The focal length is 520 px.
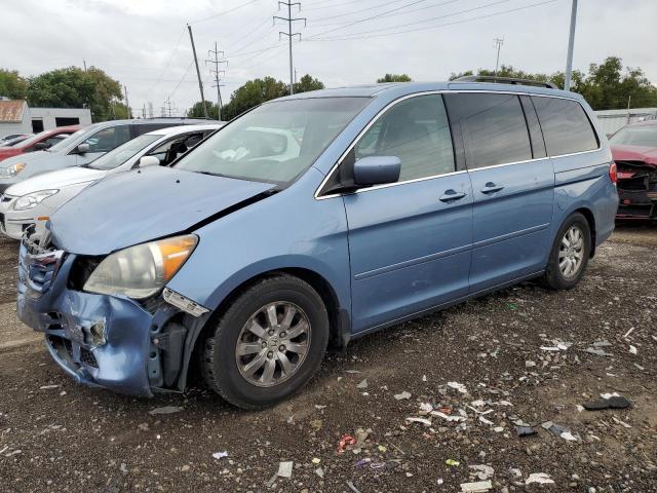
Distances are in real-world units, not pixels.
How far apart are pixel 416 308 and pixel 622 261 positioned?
3.95m

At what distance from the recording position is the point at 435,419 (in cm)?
292

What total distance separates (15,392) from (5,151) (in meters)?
11.8

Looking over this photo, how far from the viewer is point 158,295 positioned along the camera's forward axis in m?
2.56

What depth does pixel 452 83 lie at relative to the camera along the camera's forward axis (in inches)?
156

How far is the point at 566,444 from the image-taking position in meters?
2.70

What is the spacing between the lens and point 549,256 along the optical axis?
471cm

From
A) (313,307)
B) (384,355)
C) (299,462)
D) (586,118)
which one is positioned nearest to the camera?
(299,462)

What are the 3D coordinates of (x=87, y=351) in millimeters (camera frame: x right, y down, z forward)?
(-1243, 543, 2707)

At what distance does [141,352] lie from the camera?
2.58 metres

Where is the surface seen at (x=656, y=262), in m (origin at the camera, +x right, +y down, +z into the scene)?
(3.87, 0.19, 6.19)

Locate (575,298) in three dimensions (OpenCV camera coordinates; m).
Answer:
(2.30, 0.48, 4.88)

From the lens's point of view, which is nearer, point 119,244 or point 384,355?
point 119,244

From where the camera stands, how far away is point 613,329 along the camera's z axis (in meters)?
4.19

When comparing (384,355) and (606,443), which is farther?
(384,355)

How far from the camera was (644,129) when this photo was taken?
365 inches

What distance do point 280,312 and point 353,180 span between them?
90cm

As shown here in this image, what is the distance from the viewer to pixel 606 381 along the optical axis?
337 centimetres

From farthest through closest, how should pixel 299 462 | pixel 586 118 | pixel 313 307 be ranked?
pixel 586 118
pixel 313 307
pixel 299 462

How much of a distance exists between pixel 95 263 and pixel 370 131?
1.80 m

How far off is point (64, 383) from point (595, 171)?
475 centimetres

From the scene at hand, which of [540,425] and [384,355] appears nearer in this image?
[540,425]

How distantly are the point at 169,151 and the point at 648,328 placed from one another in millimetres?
5663
